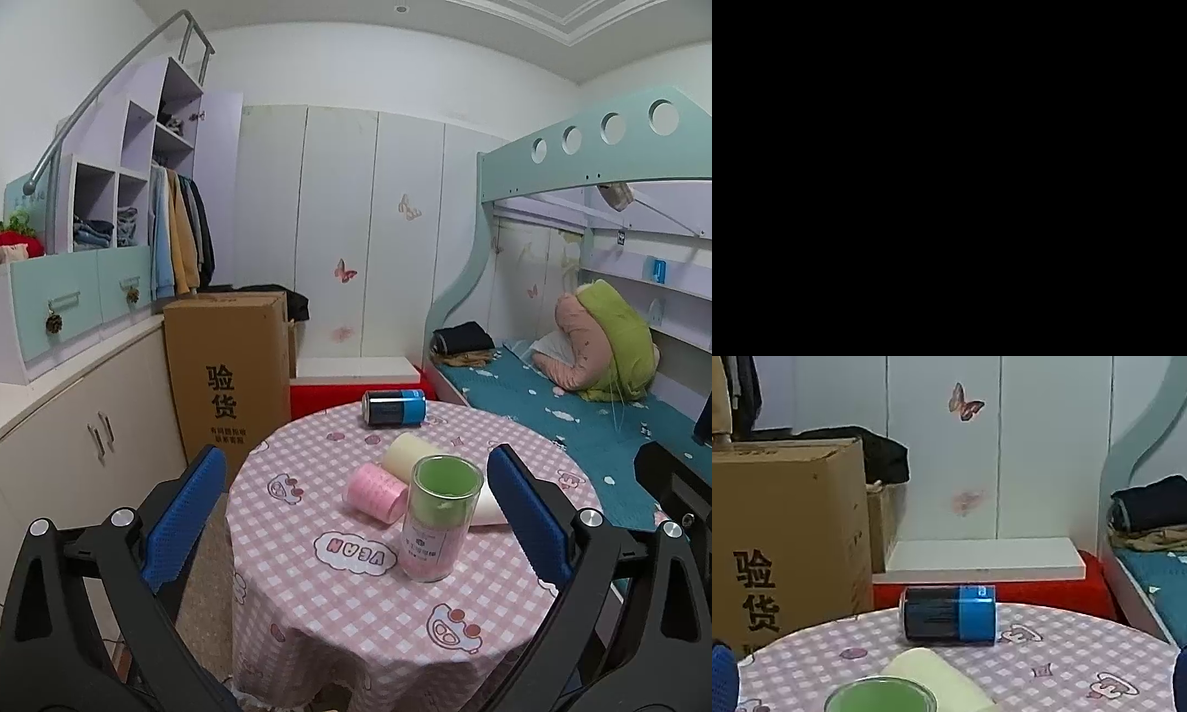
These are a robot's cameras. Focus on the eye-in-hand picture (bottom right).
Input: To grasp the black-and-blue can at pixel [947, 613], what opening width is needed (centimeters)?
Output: ~7.3 centimeters.
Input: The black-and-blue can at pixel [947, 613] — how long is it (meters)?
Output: ~0.109 meters.
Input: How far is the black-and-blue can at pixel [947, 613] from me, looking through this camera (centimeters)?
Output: ~61.3 centimeters.
